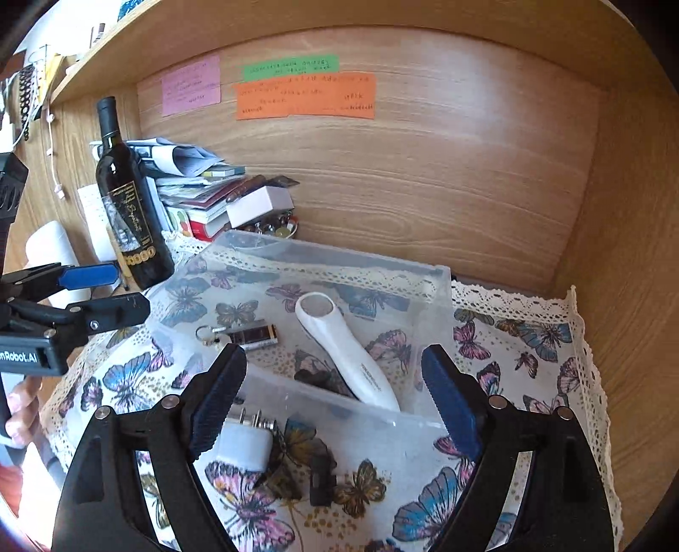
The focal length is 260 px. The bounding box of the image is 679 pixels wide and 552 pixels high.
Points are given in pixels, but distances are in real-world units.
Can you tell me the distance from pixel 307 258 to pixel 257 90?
0.26 metres

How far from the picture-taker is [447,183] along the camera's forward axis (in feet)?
0.99

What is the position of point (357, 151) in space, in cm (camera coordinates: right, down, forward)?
(3.2, -17.2, 31.6)

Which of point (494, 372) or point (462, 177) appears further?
point (462, 177)

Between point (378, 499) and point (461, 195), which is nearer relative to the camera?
point (378, 499)

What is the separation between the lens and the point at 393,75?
238 mm

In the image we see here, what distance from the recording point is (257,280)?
13.23 inches

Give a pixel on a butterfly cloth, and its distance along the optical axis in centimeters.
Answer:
[531, 340], 24.7 centimeters

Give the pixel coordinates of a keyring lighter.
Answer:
(255, 336)

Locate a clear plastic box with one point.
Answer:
(429, 272)

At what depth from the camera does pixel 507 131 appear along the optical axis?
23.0cm

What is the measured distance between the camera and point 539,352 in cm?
23.3

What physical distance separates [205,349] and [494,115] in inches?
15.06

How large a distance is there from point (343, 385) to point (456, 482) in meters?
0.13

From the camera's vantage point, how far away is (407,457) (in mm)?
165

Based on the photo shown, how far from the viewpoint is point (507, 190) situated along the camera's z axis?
27.4cm

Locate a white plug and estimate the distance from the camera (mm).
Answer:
(246, 446), 143 mm

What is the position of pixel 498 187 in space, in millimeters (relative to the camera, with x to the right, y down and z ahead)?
(217, -124, 277)

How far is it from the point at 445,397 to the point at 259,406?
0.553 feet

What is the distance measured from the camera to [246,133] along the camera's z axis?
337mm

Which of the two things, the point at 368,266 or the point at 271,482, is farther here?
the point at 368,266
